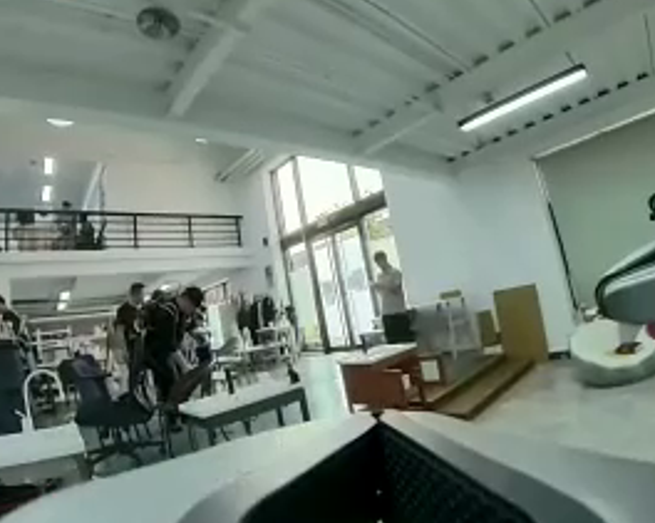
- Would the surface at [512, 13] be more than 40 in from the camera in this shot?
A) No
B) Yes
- B
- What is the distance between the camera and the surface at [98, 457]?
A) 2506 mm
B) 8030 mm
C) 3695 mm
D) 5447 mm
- A
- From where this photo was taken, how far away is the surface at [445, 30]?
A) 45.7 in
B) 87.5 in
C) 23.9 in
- B
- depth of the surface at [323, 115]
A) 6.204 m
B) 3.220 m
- B
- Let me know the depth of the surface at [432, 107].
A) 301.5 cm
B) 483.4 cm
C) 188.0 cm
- A
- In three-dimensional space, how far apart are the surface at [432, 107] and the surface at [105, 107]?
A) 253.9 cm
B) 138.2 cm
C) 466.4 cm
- A
